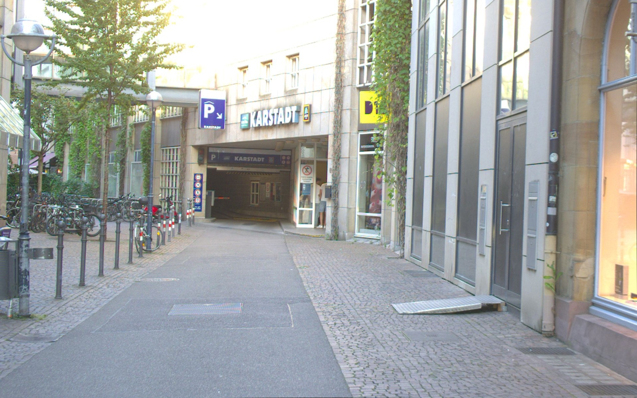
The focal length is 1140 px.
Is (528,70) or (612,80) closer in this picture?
(612,80)

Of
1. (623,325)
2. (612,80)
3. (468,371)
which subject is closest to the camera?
(468,371)

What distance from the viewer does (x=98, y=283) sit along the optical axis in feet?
60.1

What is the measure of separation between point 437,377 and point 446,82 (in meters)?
12.1

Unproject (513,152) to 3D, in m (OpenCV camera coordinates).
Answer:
(2.45, -0.52, 14.09)

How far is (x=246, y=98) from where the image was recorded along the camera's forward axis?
43.4 metres

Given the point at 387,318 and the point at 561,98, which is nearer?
the point at 561,98

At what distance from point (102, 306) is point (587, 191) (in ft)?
23.1

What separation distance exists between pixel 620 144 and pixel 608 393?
324cm

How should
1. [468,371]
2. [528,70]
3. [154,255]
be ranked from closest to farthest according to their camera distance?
[468,371], [528,70], [154,255]

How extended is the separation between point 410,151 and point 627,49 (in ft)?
47.0

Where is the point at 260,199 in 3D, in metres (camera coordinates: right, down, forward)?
(-2.75, 0.23, 55.75)

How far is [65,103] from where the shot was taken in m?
40.4

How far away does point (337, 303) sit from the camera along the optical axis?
15118 mm

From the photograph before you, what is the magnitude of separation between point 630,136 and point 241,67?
110 feet

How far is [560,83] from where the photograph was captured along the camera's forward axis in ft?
38.5

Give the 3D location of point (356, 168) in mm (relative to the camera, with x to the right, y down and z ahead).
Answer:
(1211, -790, 34266)

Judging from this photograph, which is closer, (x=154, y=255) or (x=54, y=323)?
(x=54, y=323)

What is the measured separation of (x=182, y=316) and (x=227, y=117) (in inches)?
1207

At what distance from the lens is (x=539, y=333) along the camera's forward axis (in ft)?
39.7

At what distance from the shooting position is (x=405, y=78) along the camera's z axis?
25.4 m

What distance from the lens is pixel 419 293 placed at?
54.2 ft

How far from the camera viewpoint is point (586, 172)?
1112 cm
